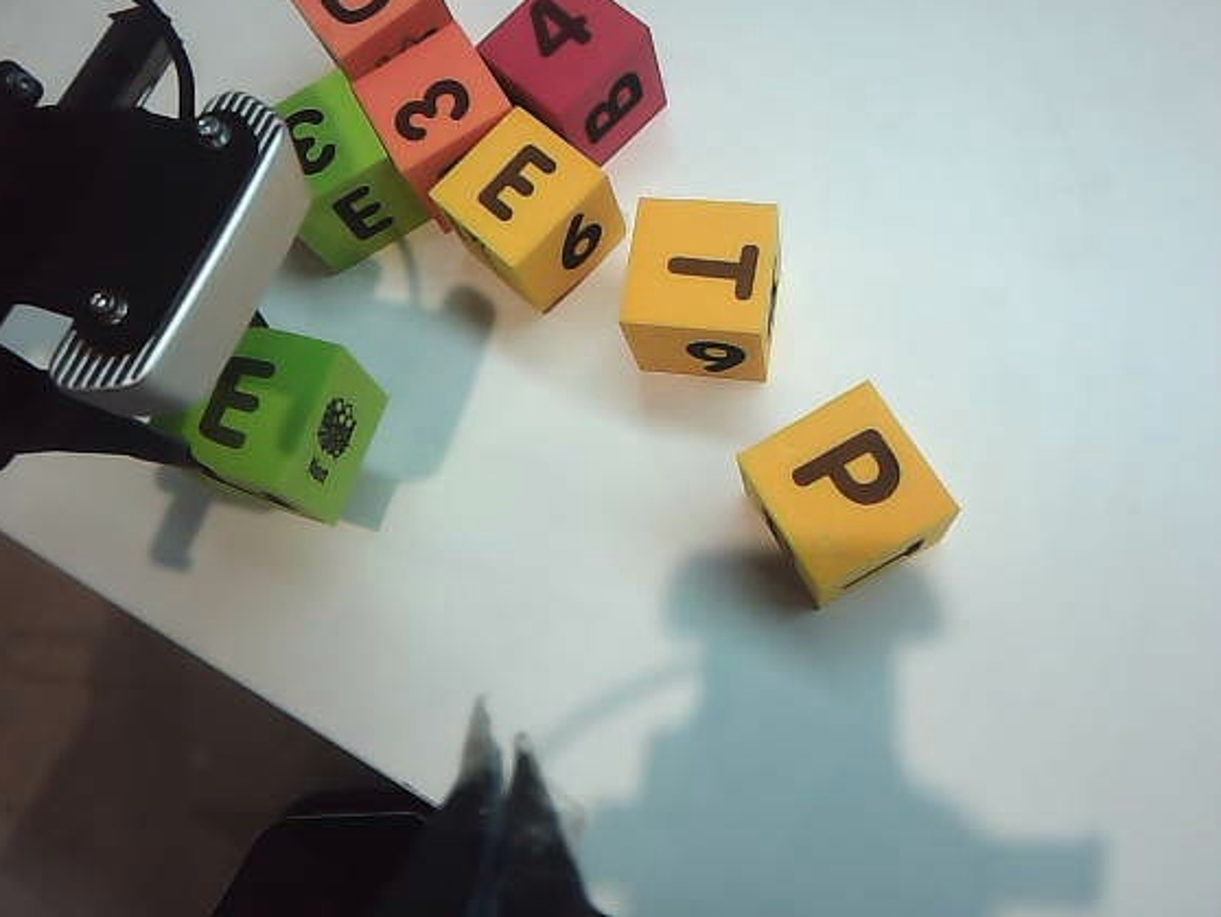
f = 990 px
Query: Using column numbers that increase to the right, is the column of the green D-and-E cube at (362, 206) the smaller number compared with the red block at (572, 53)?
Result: Yes.
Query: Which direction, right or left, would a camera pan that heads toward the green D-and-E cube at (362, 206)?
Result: Left.
